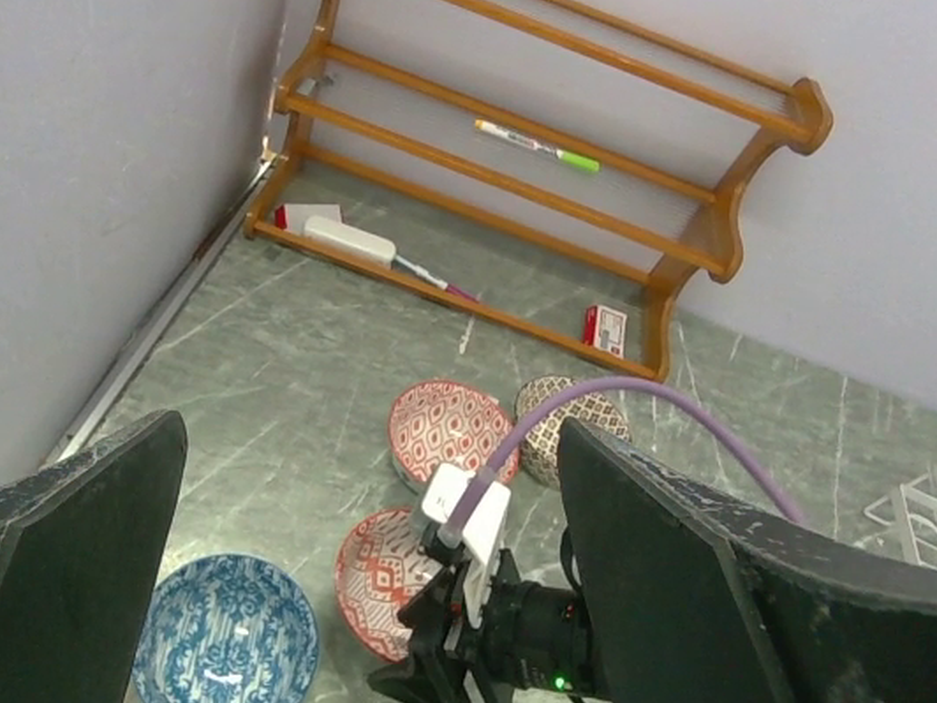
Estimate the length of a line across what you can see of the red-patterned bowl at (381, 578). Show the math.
True size ≈ 10.2 cm
Edge pixels: (359, 638), (406, 505)
Apparent size = √((406 − 359)² + (638 − 505)²) = 141 px
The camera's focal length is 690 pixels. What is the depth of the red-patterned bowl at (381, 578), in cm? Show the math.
Depth = focal length × true size ÷ apparent size = 690 × 10.2 ÷ 141 = 49.9 cm
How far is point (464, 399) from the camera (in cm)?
63.6
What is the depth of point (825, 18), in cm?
63.9
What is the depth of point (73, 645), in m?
0.099
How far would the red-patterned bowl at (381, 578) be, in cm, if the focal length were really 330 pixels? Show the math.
Depth = focal length × true size ÷ apparent size = 330 × 10.2 ÷ 141 = 23.9 cm
